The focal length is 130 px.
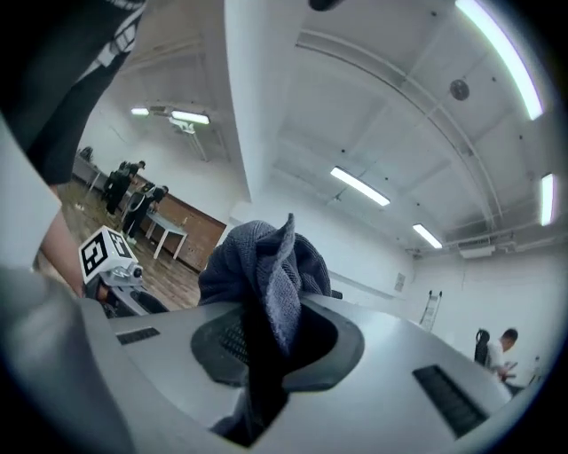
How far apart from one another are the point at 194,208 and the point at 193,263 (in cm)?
146.0

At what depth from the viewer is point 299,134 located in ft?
7.765

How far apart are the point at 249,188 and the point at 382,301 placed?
186.55 inches

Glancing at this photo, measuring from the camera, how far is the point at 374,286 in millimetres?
3206

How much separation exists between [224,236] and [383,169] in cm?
375.8

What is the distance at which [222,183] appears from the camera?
11.174 feet

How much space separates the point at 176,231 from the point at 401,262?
6.514 m

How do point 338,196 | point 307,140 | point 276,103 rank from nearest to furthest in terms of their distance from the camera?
1. point 276,103
2. point 307,140
3. point 338,196

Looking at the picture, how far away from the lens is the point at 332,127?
6.461 feet

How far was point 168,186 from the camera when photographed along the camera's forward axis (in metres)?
3.205

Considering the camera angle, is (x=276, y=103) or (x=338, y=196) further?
(x=338, y=196)

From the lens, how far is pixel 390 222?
3.229 meters

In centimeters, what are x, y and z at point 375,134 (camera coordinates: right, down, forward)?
(155.5, -149.3, 168.9)

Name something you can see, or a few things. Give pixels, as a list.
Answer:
- bunched blue-grey cloth [267,257]

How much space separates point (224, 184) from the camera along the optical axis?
3.403 meters

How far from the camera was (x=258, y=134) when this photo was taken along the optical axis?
67.91 inches

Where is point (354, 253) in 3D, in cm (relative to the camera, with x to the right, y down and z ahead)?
(199.6, 77.0, 335.5)

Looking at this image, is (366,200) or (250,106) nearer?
(250,106)
